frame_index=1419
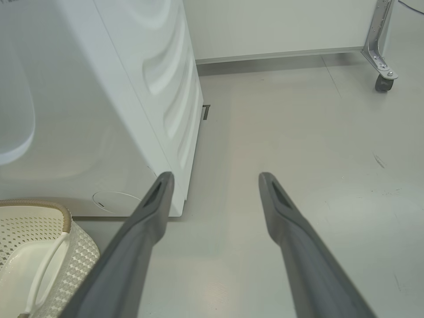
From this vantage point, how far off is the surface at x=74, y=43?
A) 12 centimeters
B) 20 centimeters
B
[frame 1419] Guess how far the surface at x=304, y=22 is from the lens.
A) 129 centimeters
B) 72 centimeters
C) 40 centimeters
B
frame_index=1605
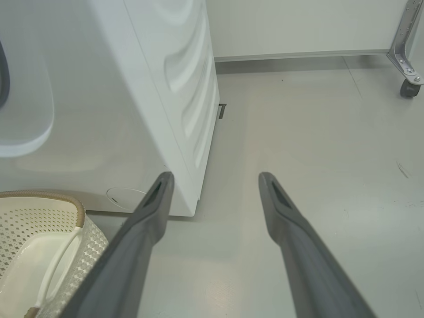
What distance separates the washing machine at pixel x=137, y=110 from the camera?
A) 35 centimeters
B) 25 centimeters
B
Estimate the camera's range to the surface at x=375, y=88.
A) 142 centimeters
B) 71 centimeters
B
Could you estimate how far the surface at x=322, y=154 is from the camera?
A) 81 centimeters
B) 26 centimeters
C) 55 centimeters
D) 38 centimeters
C
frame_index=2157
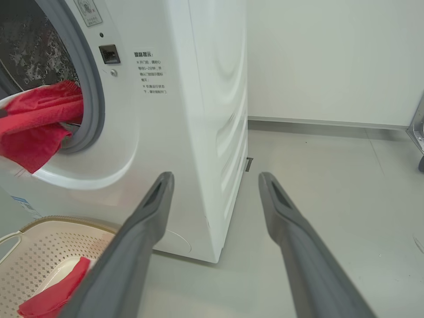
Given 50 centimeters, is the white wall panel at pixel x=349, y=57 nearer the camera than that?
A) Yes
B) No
B
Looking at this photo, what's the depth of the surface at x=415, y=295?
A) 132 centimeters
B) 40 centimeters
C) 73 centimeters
B
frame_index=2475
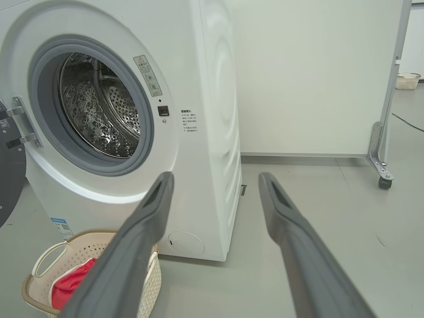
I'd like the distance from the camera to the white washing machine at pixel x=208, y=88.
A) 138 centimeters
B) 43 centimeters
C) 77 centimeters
B
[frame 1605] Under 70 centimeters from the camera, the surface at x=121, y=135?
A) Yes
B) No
A
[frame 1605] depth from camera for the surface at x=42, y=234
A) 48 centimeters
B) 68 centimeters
A
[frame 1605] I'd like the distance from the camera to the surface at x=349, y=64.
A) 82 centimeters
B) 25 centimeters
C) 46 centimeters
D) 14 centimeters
A
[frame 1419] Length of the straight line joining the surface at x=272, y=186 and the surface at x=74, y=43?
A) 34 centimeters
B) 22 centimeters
B
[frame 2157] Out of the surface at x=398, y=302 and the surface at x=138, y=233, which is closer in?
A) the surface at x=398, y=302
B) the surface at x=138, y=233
B
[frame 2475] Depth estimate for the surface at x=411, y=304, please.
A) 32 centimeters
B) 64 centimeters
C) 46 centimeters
C
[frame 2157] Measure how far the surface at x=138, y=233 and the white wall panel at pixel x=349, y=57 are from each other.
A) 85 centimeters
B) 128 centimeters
A
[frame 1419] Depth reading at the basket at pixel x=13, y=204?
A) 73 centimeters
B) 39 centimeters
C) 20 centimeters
B
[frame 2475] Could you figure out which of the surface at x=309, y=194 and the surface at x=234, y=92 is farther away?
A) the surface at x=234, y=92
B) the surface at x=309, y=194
B
